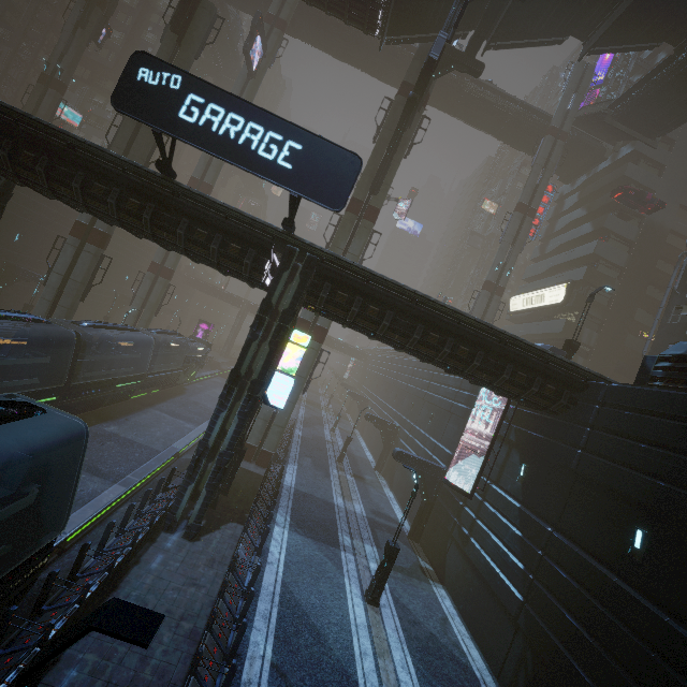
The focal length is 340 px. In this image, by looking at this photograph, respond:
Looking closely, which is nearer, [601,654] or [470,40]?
[601,654]

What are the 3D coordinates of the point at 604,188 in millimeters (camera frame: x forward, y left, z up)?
(38781, -29510, 17512)

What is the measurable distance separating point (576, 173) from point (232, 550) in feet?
170

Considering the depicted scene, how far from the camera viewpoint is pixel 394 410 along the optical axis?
124 feet

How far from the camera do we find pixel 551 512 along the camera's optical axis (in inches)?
533

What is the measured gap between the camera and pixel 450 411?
25.1m

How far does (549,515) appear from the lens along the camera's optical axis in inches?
534

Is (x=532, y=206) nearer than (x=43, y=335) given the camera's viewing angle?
No

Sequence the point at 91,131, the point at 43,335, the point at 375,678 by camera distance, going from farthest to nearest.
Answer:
the point at 91,131, the point at 43,335, the point at 375,678

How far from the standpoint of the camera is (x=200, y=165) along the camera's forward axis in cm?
3306

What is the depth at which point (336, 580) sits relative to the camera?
1461 centimetres

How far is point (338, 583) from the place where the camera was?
14453mm

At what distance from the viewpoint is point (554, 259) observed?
4184 cm

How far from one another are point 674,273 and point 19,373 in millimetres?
39681

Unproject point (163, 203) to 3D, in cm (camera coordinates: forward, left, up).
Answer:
(1277, 669, 521)

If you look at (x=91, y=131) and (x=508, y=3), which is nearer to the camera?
(x=508, y=3)

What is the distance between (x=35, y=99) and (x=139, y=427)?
3294 cm

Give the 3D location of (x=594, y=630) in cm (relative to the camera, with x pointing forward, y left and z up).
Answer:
(1018, -743, -851)

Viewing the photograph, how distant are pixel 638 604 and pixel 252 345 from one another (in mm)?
14211

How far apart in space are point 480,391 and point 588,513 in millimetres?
10451

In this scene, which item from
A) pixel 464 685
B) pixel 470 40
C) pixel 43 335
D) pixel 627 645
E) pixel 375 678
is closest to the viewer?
pixel 627 645

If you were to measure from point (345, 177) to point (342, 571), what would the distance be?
16.1m

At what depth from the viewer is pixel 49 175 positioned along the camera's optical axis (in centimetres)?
1273
